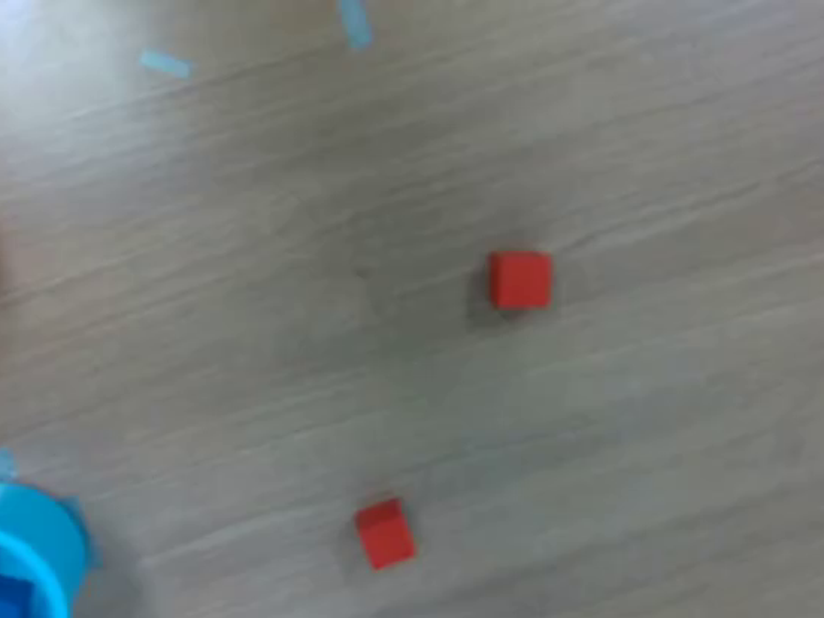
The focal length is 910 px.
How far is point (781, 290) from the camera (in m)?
0.49
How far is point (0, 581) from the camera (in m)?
0.48
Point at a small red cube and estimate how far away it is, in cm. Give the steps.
Pixel: (520, 272)
Endpoints: (491, 279), (551, 279)
Size in pixels = 551 - 491 = 60 px
True size ≈ 2.9 cm
Depth = focal length * true size / size in pixels = 910 * 2.9 / 60 = 44.0 cm
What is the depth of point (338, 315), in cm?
47.5
